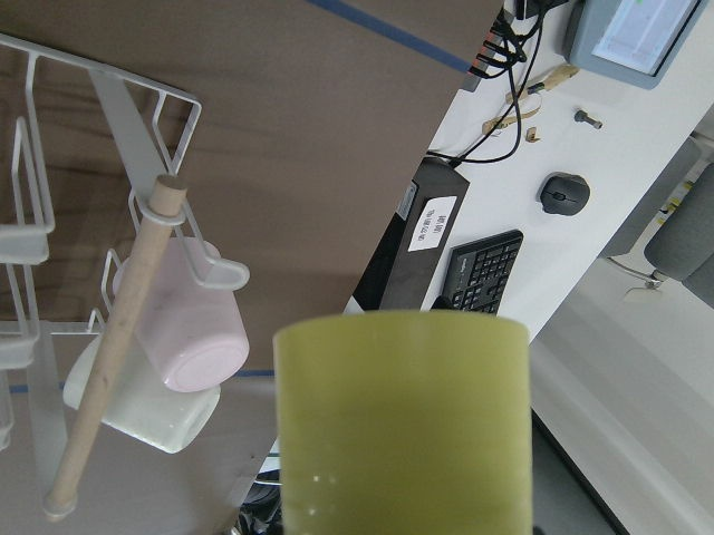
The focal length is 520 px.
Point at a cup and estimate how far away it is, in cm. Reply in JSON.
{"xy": [405, 406], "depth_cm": 11.5}
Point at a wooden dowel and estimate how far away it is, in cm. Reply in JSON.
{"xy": [170, 190], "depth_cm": 21.9}
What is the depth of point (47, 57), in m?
0.315
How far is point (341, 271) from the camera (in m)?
0.572
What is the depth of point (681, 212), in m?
1.812
